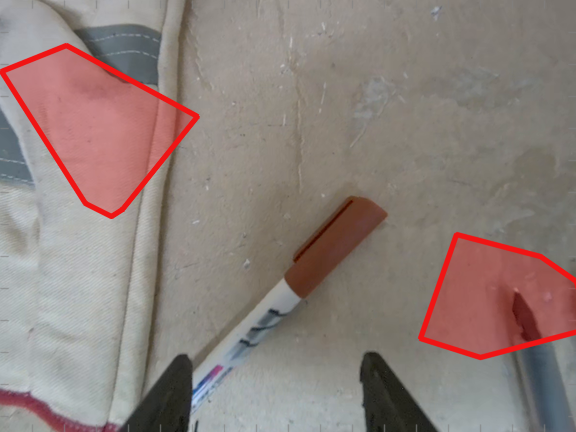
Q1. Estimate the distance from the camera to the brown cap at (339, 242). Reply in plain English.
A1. Around 11.7 cm.

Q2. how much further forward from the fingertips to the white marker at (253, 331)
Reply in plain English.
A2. That'd be 2.1 cm.

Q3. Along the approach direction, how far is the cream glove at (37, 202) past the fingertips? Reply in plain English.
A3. Estimated 5.6 cm.

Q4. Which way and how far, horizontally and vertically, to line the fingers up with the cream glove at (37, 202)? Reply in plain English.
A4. 9.5 cm left and 2.3 cm up in the gripper's own frame.

